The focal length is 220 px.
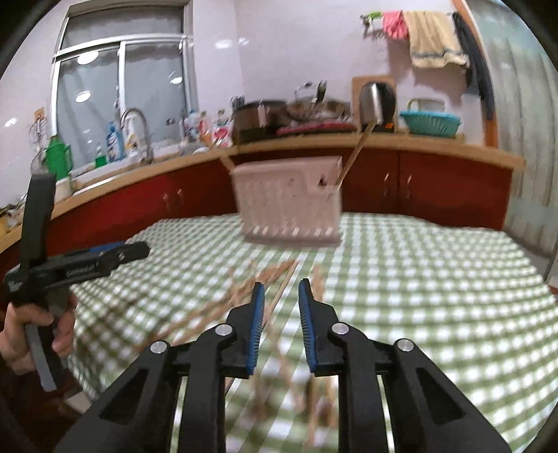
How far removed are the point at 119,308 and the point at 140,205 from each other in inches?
21.59

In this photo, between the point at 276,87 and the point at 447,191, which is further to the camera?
the point at 276,87

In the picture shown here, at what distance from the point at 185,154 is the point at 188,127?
0.366 metres

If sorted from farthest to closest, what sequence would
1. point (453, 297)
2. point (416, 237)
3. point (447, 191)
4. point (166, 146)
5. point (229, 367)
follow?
point (166, 146) > point (447, 191) > point (416, 237) > point (453, 297) > point (229, 367)

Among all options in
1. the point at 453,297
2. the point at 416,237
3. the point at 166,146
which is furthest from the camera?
the point at 166,146

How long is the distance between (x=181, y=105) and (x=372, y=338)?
1.810 meters

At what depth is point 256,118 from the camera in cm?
101.5

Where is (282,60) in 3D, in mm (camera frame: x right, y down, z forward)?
(24, -1185, 1202)

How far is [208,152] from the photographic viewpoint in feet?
2.837

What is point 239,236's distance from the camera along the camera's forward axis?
18.09 inches

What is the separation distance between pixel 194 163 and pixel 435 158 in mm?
868

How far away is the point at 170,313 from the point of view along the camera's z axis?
25.0 centimetres

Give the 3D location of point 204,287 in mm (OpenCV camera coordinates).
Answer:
(-112, 92, 302)

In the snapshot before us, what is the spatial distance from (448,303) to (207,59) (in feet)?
6.242

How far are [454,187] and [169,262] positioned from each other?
73.5 centimetres

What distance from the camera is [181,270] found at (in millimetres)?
352

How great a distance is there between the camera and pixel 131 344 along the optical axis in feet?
0.635

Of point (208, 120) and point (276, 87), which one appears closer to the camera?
point (208, 120)

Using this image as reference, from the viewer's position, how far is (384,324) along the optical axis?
19.6cm

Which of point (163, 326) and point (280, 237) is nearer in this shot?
point (163, 326)

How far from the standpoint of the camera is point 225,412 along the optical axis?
4.98 inches

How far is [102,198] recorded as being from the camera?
0.567 metres

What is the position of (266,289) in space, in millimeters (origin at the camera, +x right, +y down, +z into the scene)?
(-17, 86, 284)
